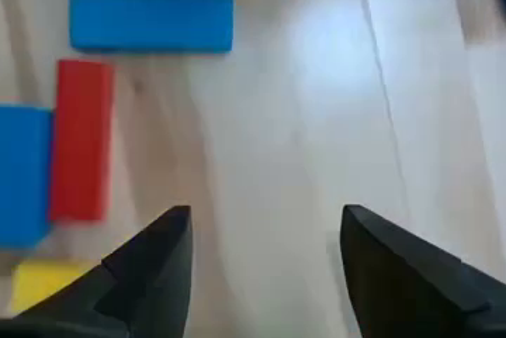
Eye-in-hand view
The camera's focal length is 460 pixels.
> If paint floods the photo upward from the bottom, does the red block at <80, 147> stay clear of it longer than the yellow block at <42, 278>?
Yes.
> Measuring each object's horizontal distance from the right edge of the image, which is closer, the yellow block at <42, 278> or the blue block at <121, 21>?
The blue block.
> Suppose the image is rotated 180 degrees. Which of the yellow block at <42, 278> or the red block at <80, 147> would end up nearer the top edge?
The yellow block.
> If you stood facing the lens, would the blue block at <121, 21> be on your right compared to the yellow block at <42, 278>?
No.
